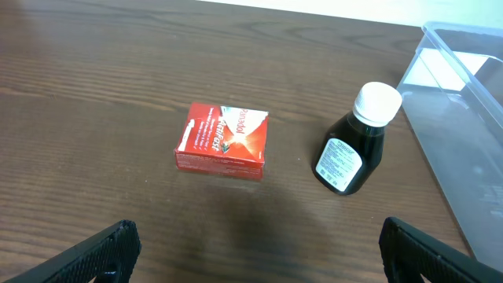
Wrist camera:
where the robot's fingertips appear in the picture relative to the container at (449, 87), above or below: below
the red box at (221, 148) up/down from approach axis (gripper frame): 4.0 centimeters down
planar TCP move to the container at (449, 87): 21.9 centimeters right, 0.3 centimeters up
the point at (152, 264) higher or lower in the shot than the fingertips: lower
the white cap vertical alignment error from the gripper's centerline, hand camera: 1.7 centimeters up
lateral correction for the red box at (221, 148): 3.0 centimeters left
